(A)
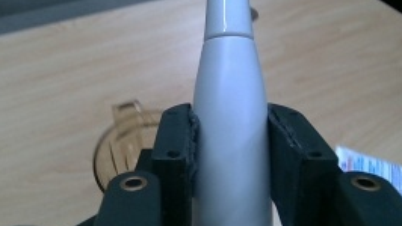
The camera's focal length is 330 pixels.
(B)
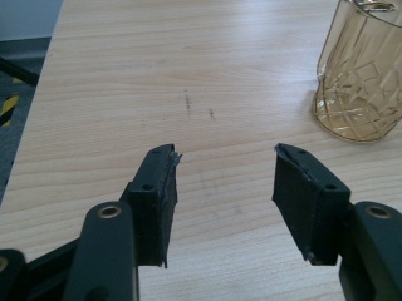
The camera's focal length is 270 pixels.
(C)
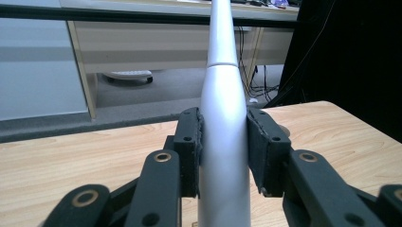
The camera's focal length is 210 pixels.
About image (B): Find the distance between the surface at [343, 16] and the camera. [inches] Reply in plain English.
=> Looks like 8.0 inches.
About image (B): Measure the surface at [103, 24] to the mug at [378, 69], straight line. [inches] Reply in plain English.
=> Roughly 12.8 inches.
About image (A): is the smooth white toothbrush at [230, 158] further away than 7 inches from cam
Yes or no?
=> No.
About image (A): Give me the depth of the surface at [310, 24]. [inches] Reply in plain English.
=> Estimated at 19.6 inches.
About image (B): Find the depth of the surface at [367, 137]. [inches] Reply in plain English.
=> Close to 9.1 inches.
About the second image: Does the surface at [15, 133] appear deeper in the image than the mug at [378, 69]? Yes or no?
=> Yes.
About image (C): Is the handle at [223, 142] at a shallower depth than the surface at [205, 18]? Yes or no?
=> Yes.
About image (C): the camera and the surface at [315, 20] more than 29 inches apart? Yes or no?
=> Yes.
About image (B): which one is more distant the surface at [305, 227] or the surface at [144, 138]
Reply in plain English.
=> The surface at [144, 138], by depth.
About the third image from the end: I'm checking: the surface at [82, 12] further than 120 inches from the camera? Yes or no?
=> No.
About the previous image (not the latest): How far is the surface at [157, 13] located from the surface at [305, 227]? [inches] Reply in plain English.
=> Around 15.0 inches.
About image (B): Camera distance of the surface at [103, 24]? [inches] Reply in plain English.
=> Roughly 14.1 inches.
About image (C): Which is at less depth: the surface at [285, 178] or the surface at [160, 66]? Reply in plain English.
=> The nearer one is the surface at [285, 178].
